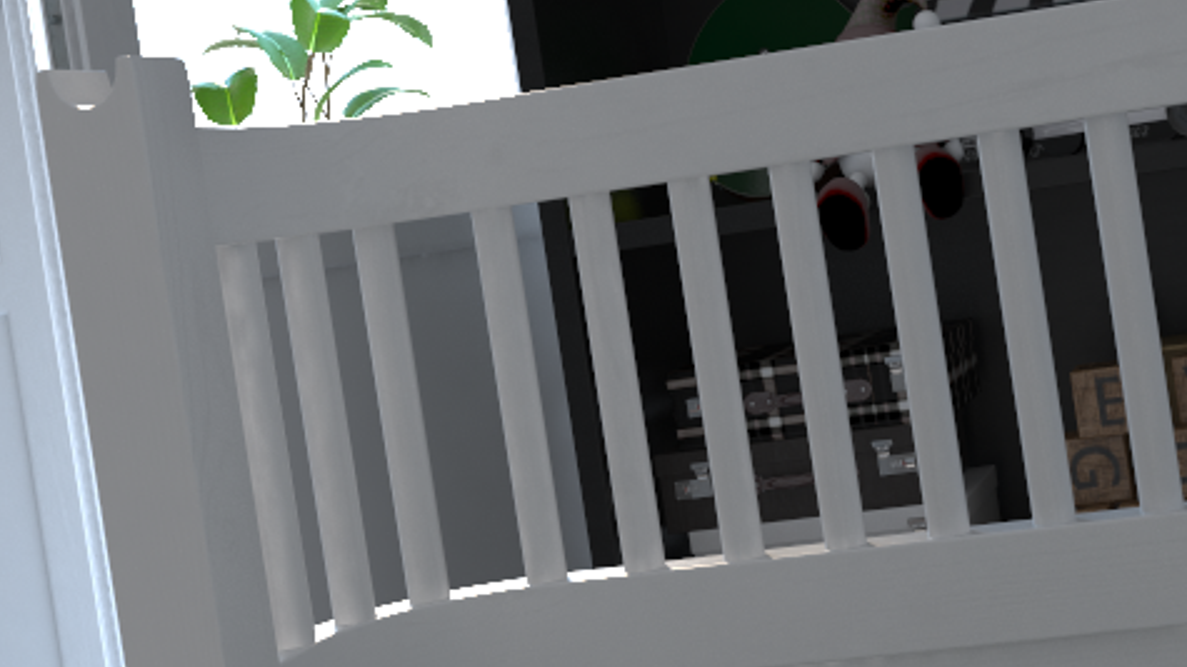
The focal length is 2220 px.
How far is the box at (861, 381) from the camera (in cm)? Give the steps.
Endpoints: (672, 413), (979, 361)
Actual size ≈ 24.6 cm
Size in pixels = sqrt((979 - 672)^2 + (413 - 361)^2) = 311 px
Distance = focal length * actual size / size in pixels = 2220 * 24.6 / 311 = 175.6 cm
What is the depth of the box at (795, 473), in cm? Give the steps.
Endpoints: (671, 540), (985, 508)
Actual size ≈ 24.9 cm
Size in pixels = sqrt((985 - 671)^2 + (540 - 508)^2) = 316 px
Distance = focal length * actual size / size in pixels = 2220 * 24.9 / 316 = 174.9 cm
